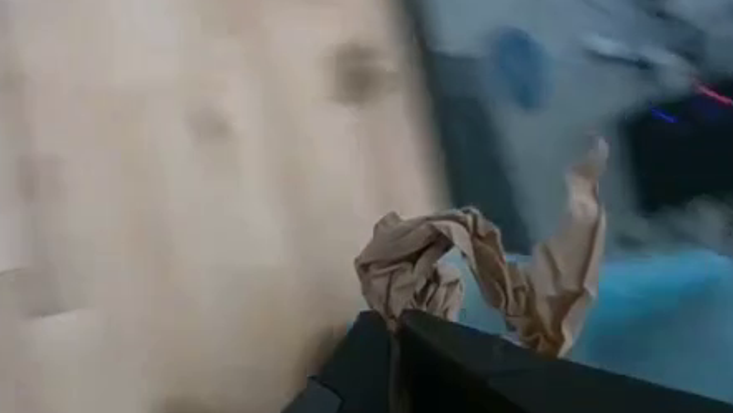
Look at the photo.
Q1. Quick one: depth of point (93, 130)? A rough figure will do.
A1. approximately 34 centimeters

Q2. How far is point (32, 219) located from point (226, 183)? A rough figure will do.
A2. approximately 13 centimeters

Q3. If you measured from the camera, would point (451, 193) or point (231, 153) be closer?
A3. point (231, 153)

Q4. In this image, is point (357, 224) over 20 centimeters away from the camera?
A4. yes

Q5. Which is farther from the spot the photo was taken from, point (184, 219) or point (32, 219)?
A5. point (184, 219)

